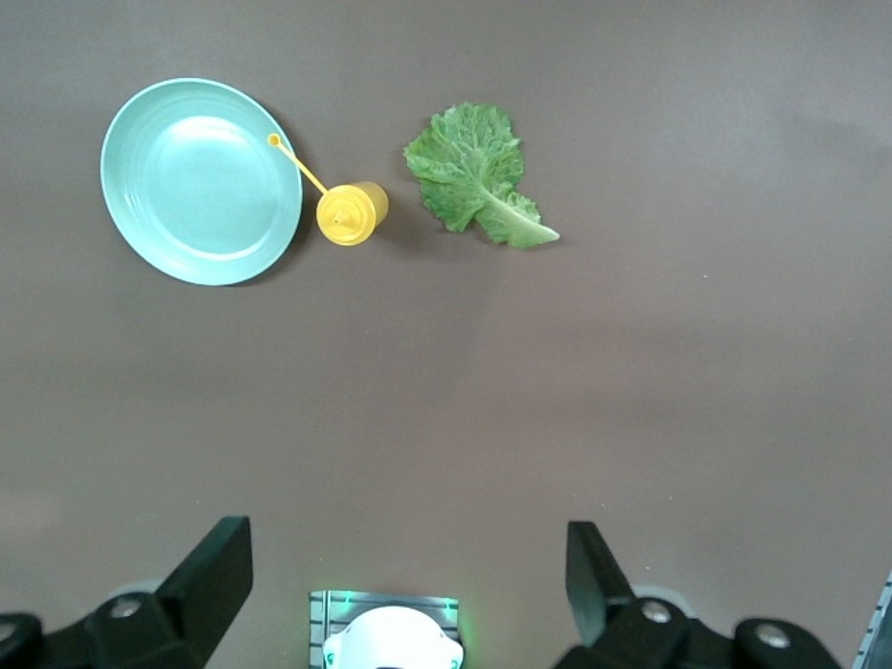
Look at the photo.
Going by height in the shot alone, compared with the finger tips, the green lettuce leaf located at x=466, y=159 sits higher.
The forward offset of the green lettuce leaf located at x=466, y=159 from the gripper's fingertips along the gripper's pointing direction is 40 cm.
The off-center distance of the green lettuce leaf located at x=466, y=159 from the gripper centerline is 3 cm right.
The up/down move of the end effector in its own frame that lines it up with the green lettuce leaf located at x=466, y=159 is 19 cm up.
